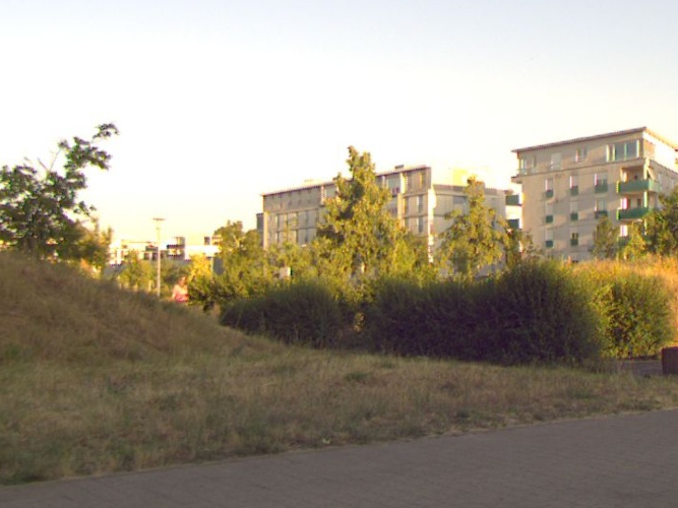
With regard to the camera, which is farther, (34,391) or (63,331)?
(63,331)

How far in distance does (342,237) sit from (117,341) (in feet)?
78.5

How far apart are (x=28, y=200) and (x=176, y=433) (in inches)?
516

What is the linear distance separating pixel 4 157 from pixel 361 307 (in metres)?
9.74

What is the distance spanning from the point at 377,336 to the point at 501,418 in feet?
32.7

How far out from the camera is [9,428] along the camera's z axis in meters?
8.24

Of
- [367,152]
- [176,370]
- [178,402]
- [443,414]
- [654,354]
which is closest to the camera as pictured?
[443,414]

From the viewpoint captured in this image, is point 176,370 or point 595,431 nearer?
point 595,431

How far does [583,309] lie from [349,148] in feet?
78.9

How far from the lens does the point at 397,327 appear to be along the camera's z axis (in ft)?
60.3

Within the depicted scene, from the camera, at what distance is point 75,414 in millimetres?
8967

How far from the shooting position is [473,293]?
16957 millimetres

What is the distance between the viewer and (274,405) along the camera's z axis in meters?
9.09

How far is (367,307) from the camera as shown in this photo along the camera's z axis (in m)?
21.0

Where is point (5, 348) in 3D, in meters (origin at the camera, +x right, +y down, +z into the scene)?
(-4.66, 1.30, 14.62)

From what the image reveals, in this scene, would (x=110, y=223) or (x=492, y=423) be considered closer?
(x=492, y=423)

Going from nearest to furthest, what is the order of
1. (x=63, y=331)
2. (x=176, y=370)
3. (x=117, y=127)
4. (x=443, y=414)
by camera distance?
1. (x=443, y=414)
2. (x=176, y=370)
3. (x=63, y=331)
4. (x=117, y=127)

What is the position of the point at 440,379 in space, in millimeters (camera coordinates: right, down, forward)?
(1224, 1432, 11861)

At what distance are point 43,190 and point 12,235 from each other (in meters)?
1.23

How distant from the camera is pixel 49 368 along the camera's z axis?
1323cm

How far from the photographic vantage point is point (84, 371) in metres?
13.2

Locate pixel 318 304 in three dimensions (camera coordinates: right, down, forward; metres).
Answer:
(-0.38, 1.00, 21.01)

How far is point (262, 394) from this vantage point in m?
10.1
